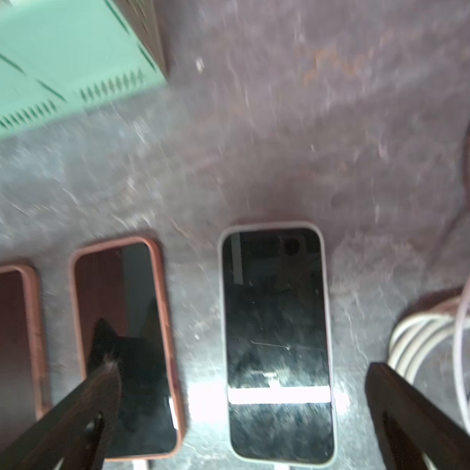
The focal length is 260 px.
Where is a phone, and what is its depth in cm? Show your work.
Position in the image: (273, 281)
Edges: (225, 348), (330, 342)
Size in pixels = sqrt((330 - 225)**2 + (348 - 342)**2) = 105 px
Real size ~ 7.5 cm
Depth = focal length * real size / size in pixels = 260 * 7.5 / 105 = 18.6 cm
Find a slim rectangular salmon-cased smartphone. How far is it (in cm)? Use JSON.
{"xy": [1, 351], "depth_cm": 22.4}
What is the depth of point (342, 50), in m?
0.200
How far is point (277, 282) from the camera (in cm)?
18.9
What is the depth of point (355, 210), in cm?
19.0
